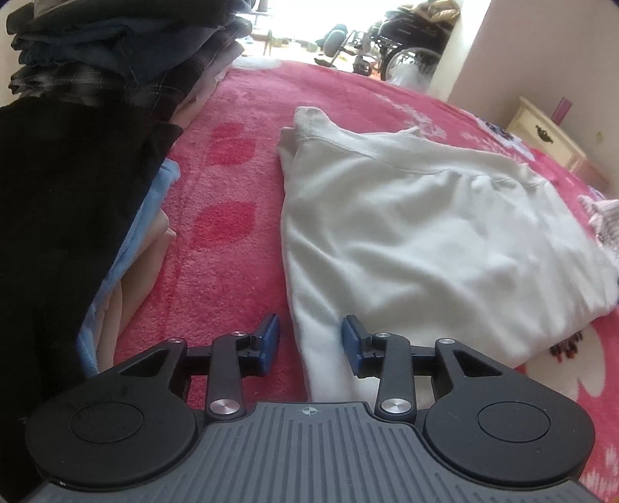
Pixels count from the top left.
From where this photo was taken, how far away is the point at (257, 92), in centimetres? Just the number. 33.0
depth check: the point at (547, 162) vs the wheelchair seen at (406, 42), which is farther wheelchair seen at (406, 42)
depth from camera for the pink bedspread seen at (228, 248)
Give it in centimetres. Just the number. 18.1
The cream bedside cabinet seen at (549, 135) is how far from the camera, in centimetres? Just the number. 98.1
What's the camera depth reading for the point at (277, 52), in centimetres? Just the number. 208.8
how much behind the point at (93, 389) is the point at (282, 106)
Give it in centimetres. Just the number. 26.1
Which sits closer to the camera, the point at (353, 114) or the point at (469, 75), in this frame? point at (353, 114)
